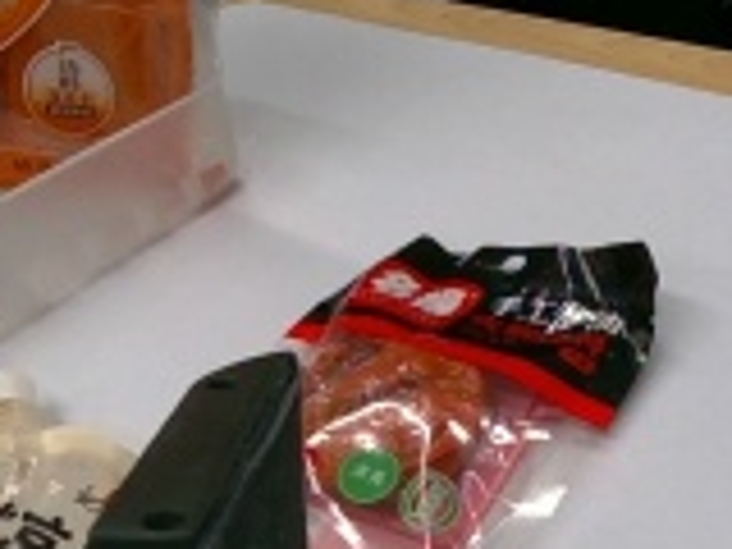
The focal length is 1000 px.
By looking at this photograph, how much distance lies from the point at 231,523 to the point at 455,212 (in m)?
0.33

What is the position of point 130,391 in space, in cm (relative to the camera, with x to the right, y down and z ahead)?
(-8.0, 4.1, 35.1)

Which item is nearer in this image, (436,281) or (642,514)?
(642,514)

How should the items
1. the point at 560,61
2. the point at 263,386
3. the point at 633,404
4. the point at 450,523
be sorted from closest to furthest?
the point at 263,386
the point at 450,523
the point at 633,404
the point at 560,61

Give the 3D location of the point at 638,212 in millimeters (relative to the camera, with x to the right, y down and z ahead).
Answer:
(103, -23, 367)

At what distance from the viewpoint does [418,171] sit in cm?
42.9

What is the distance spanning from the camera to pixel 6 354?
0.39m

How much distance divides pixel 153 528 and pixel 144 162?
1.158 ft

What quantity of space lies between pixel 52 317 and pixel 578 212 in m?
0.21

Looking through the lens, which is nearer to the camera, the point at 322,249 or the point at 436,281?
the point at 436,281

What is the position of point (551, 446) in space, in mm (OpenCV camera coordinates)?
(53, 48, 275)

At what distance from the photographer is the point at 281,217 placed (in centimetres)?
42.5

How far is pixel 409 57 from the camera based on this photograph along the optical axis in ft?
1.75

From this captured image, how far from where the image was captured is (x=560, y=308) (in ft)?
1.02

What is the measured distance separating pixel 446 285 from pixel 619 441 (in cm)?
8.8

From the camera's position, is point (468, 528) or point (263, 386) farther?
point (468, 528)

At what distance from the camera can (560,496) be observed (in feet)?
0.87

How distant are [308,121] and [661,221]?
0.20 meters

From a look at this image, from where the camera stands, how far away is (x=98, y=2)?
40.1 centimetres

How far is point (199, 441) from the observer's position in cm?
8.6

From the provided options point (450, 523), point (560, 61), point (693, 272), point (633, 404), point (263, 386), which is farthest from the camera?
point (560, 61)

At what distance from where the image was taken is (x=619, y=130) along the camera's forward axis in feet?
1.37

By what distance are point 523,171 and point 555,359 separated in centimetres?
13.7
